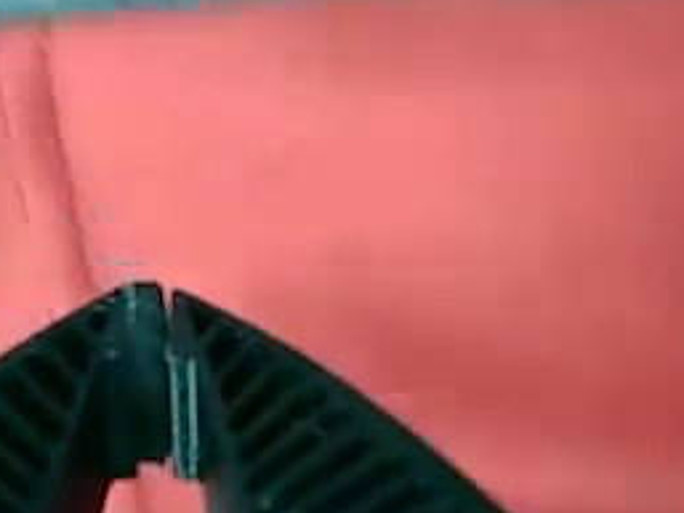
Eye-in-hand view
- Tell me the distance from the camera to the spot at pixel x=480, y=256. I need it in centimetres. Number only.
= 19.4
- Estimate how far the red shirt at x=589, y=301 lies from the spot at pixel x=480, y=256 in the physical scene. I need it in centimetres. Number only.
= 1.9
- How far away does the red shirt at x=589, y=301 sit from the point where this was shot? I need it in centimetres. Number only.
= 19.8
- Measure how far the spot at pixel x=581, y=341 and the spot at pixel x=179, y=190 are from each other. I need it in centimetres. Number only.
= 6.8
- Estimate the camera's range to the spot at pixel x=581, y=341. I need it in centimetres. Number only.
= 20.1
- Compute the depth of the spot at pixel x=179, y=190 in camera coordinates. I need it in centimetres. Number only.
= 18.8
- I need to know: is the spot at pixel x=123, y=376 nearer the camera than the spot at pixel x=387, y=487 is? True or false?
= False.
- i need the depth for the spot at pixel x=517, y=179
I need it in centimetres. Number only.
= 18.8
